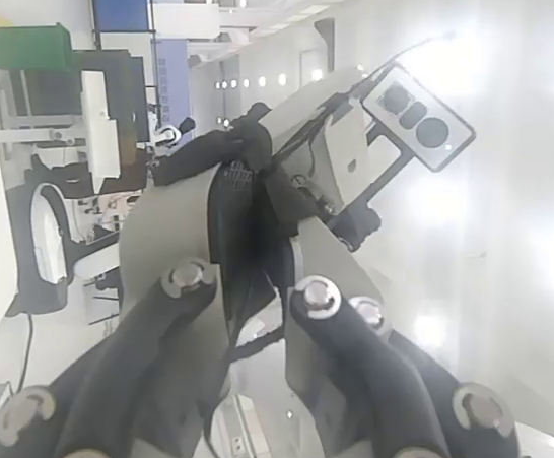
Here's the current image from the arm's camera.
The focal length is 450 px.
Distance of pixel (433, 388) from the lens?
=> around 0.082 metres
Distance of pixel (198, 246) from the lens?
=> around 0.106 metres
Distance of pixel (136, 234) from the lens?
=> around 0.109 metres
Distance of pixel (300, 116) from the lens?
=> around 0.159 metres
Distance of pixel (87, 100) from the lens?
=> around 2.229 metres
